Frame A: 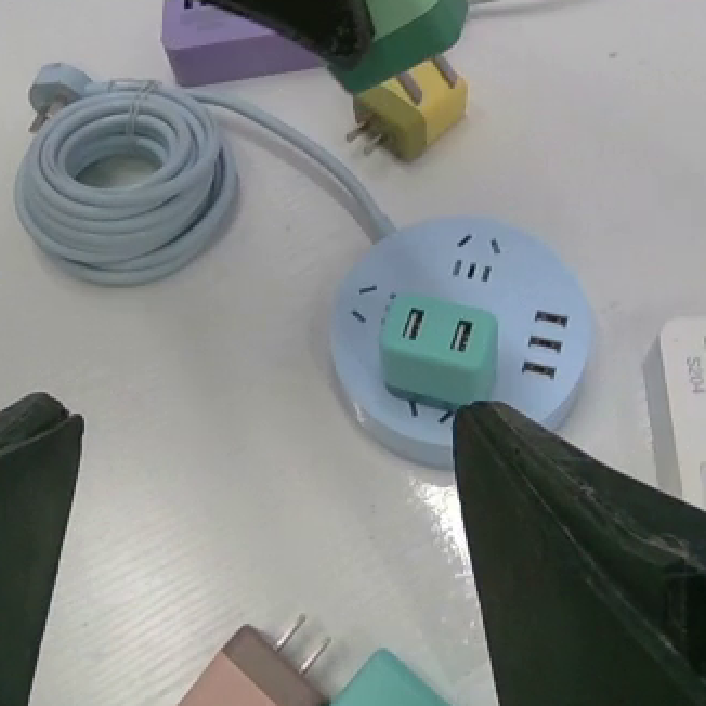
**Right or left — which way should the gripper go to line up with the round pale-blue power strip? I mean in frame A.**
right

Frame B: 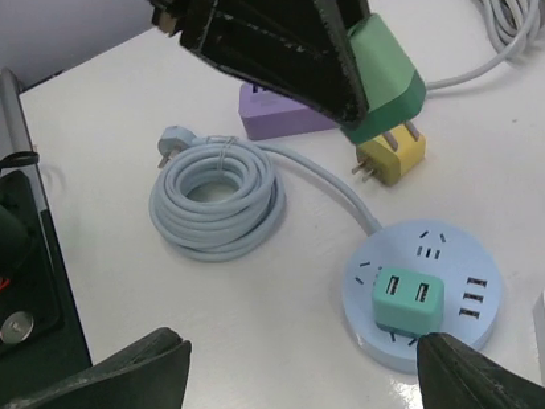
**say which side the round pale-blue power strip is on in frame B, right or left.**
right

